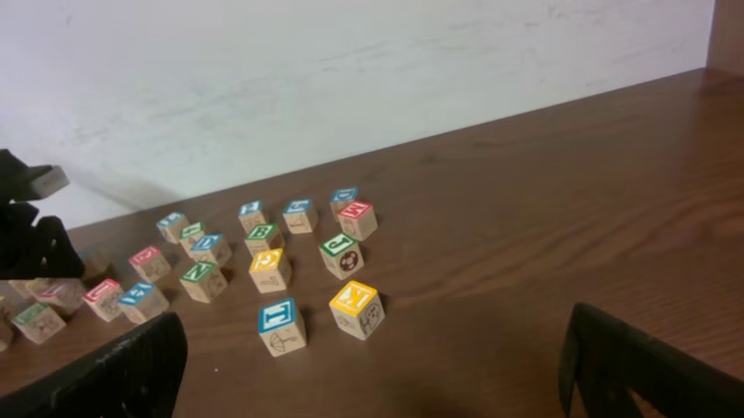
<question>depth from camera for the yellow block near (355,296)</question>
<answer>Looks like 30.1 centimetres.</answer>
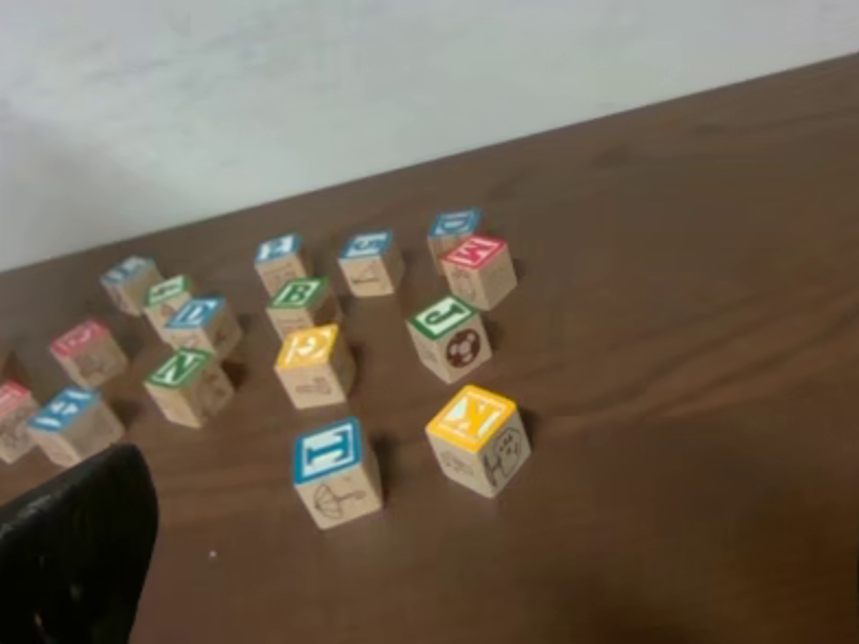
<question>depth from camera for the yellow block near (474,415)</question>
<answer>Looks like 30.1 centimetres.</answer>
